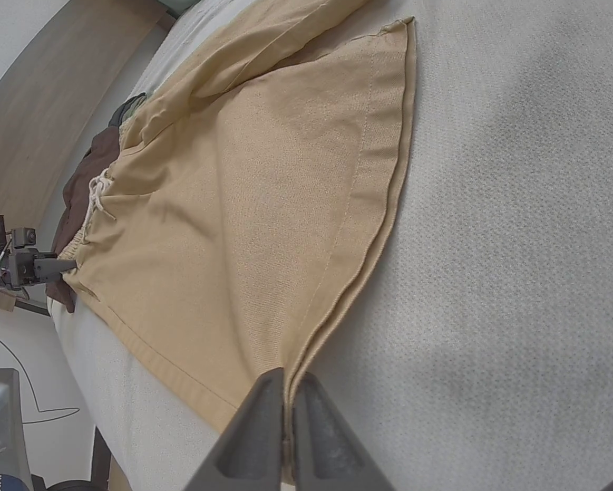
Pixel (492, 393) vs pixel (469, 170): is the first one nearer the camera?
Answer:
yes
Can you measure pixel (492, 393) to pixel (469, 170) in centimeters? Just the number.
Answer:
8.3
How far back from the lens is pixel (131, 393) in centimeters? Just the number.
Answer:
19.3
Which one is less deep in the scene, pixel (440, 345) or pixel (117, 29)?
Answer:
pixel (440, 345)
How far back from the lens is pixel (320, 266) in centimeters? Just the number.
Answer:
11.9
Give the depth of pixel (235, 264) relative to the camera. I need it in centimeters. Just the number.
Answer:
14.0
